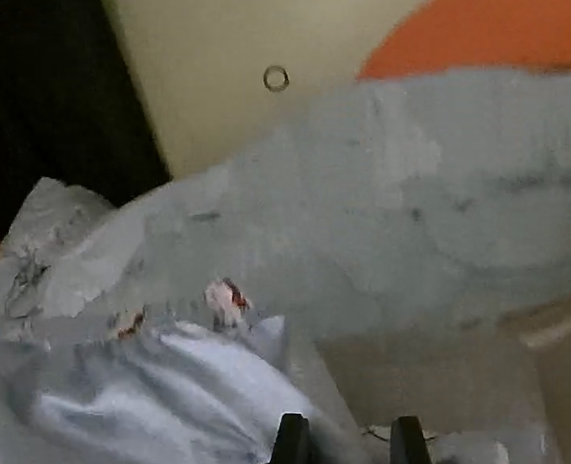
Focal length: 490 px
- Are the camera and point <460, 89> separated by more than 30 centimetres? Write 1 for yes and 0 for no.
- 1
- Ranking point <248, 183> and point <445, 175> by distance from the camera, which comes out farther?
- point <248, 183>
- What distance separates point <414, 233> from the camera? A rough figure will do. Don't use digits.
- thirty-six centimetres
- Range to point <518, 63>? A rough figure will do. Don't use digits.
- forty-three centimetres
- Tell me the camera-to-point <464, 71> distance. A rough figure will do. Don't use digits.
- forty-four centimetres
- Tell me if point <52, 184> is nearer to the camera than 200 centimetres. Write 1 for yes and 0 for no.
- 1
